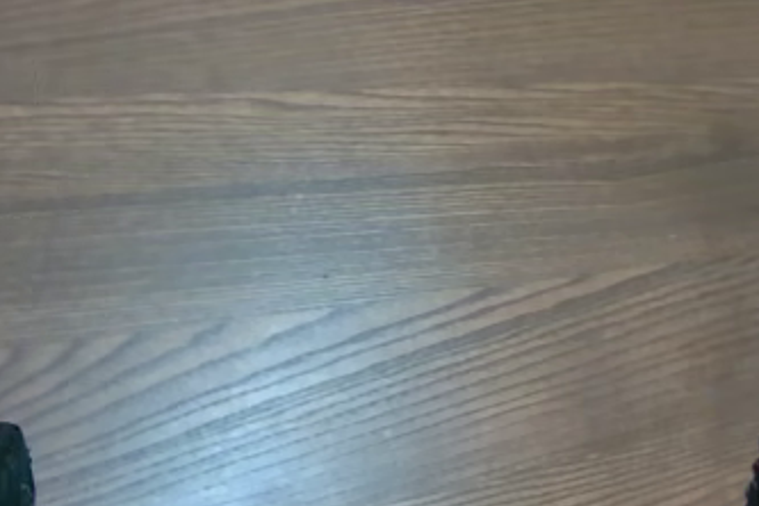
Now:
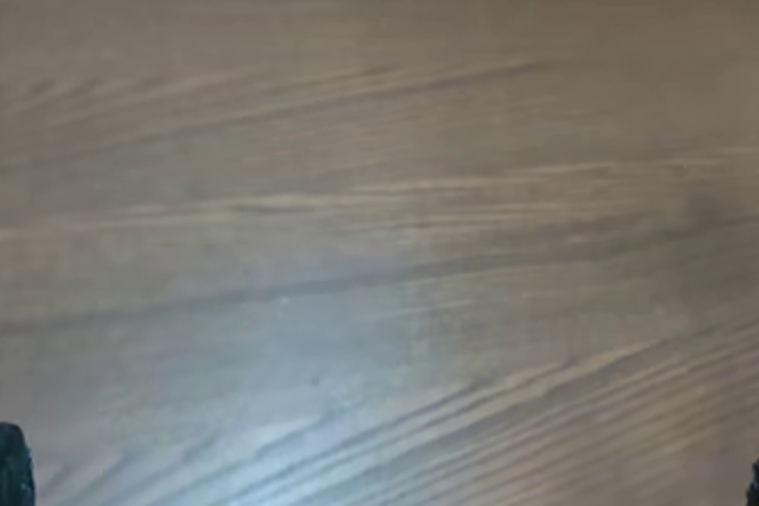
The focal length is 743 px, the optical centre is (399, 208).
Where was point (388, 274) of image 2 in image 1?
[404, 178]
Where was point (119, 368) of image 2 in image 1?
[133, 250]
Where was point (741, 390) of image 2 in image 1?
[749, 318]
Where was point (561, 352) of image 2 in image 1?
[572, 267]
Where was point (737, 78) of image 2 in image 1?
out of view
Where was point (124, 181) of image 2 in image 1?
[143, 66]
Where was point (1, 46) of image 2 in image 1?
out of view
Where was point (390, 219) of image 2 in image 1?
[410, 124]
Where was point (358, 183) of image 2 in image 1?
[380, 86]
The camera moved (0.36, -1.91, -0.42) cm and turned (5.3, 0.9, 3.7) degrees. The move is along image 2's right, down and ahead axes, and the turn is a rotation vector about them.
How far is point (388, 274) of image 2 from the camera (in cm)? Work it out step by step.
Match in image 1: (404, 178)
Lens distortion: small
With the camera's turn undone = (404, 178) rotated by (-5.3, -0.9, -3.7) degrees = (393, 247)
Disparity in y = 247 - 274 = -27 px
Pixels from centre = 247 - 208 = 39 px
Depth = (focal length * move down - pixels from centre * move ahead) / disparity = (743 * (-1.91) - 39 * (-0.42)) / (-27) = (-1419.13 - (-16.38)) / (-27) = -1402.75 / (-27) = 52.0 cm
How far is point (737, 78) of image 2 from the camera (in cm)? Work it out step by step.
Match in image 1: out of view, so can't triangulate
Depth ~ 76.6 cm
